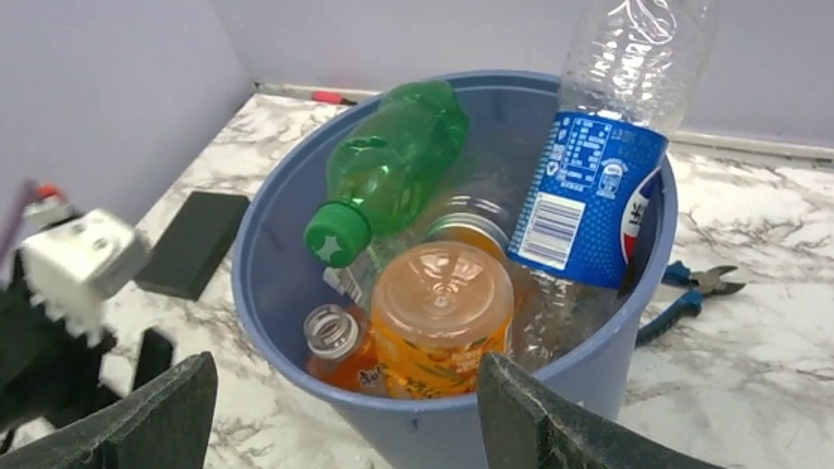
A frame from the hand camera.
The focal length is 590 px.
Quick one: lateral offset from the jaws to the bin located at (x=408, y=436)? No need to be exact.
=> Right by 3 cm.
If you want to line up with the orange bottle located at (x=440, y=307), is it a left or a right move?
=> Right.
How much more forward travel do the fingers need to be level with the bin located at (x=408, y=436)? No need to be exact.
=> 6 cm.
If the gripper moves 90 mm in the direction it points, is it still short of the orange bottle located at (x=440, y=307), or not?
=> Nope.
